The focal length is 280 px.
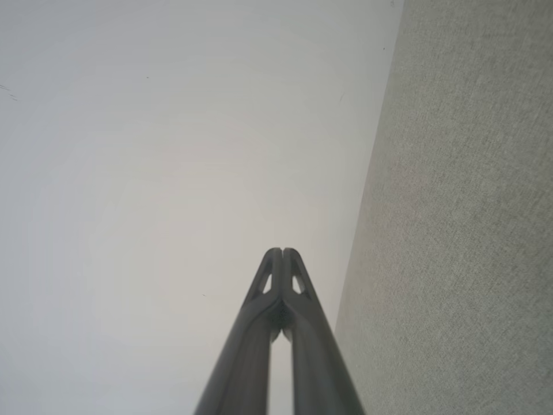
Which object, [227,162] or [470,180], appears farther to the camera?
[227,162]

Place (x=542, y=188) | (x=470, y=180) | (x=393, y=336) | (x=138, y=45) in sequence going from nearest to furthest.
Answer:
(x=542, y=188) → (x=470, y=180) → (x=393, y=336) → (x=138, y=45)

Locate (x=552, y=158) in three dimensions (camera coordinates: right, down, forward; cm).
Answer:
(12.6, -2.3, 12.5)

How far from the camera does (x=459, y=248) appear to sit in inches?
7.37

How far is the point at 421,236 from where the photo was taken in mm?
238

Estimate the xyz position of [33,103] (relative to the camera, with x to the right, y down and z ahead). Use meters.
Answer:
(-0.385, -0.165, 0.440)

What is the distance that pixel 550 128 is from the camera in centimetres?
12.5

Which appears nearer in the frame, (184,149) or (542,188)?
(542,188)

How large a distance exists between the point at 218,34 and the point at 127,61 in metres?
0.14

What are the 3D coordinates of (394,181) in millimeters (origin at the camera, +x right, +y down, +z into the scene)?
(124, -26, 297)

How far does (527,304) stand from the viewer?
0.452 feet

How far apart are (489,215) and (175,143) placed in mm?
450

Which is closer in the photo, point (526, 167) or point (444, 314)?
point (526, 167)

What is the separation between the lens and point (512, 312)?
146 mm

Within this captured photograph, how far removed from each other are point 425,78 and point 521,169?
132 millimetres

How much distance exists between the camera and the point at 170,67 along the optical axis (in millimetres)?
441

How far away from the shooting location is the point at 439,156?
21.2 cm

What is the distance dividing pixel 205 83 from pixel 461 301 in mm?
440

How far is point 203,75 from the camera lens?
447 millimetres

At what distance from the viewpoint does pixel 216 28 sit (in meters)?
0.43

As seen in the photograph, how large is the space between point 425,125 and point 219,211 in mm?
389

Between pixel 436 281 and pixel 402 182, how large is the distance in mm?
102

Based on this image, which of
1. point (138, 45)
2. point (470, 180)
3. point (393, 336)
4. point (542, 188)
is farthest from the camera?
point (138, 45)
